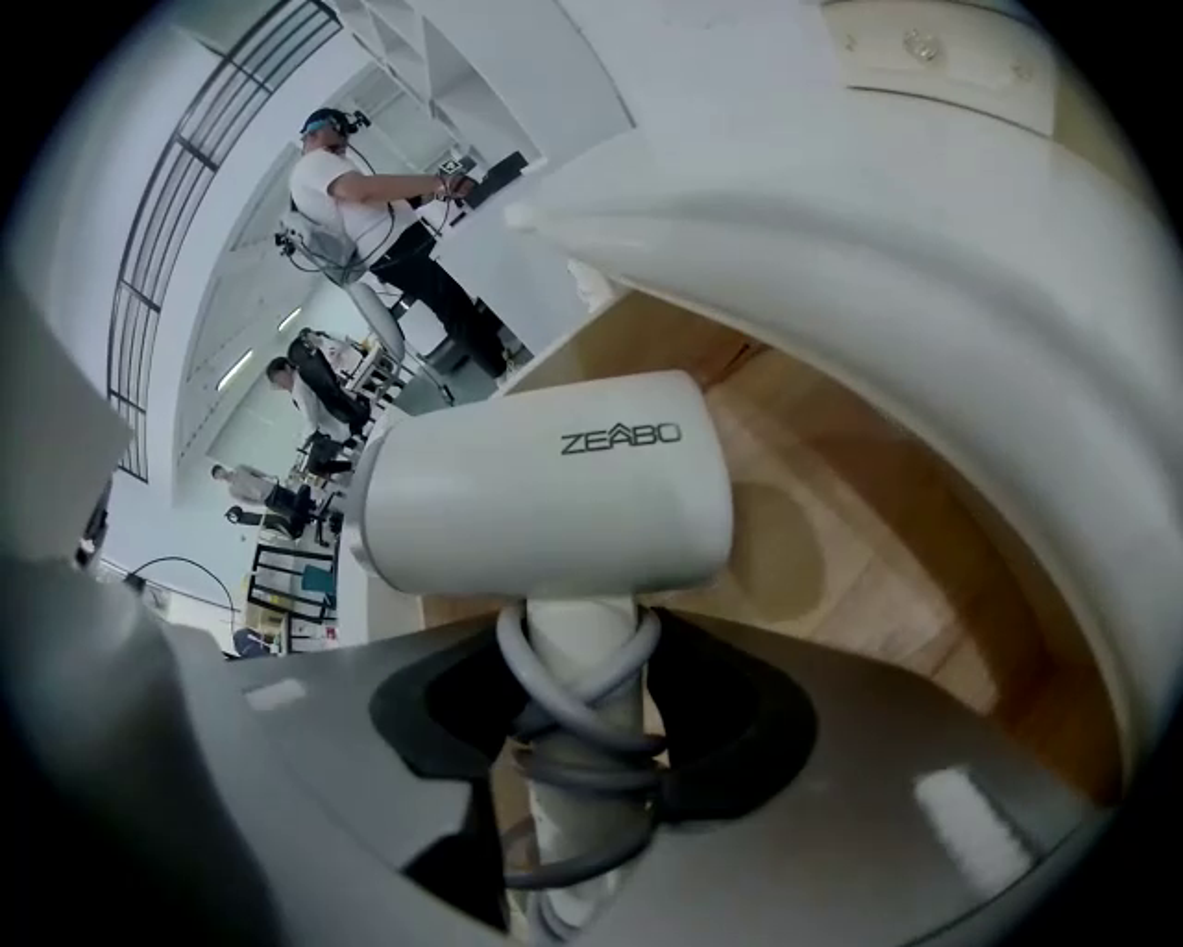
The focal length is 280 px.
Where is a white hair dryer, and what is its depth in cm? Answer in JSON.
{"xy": [544, 483], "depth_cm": 7.2}
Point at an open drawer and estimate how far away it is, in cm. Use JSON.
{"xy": [832, 537], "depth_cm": 10.7}
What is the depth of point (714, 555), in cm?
7.0
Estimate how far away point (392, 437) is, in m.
0.087
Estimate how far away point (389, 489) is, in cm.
7.7
